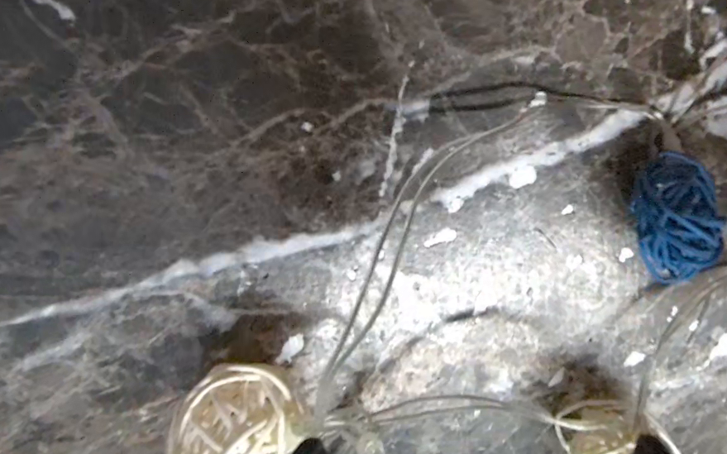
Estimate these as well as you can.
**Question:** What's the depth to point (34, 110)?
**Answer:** 0.142 metres

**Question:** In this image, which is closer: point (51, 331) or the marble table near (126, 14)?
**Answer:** The marble table near (126, 14)

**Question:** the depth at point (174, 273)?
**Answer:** 0.155 metres

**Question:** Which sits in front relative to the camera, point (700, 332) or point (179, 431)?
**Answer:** Point (179, 431)

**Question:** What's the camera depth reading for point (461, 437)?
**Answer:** 0.174 metres

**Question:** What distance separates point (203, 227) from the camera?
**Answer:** 0.152 metres

